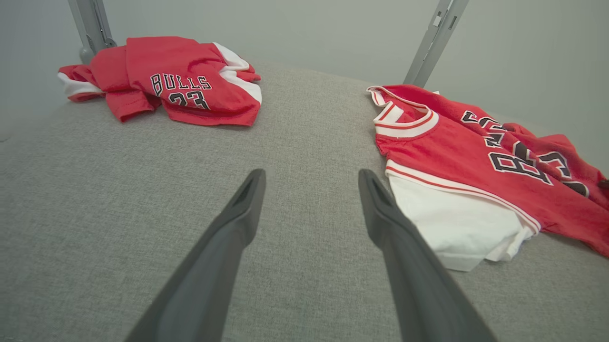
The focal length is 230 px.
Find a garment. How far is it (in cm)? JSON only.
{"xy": [181, 74], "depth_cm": 26.2}
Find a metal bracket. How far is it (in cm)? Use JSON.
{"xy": [98, 39], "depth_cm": 67.4}
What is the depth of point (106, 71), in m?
0.256
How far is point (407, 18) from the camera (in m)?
0.645
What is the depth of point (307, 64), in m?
0.746
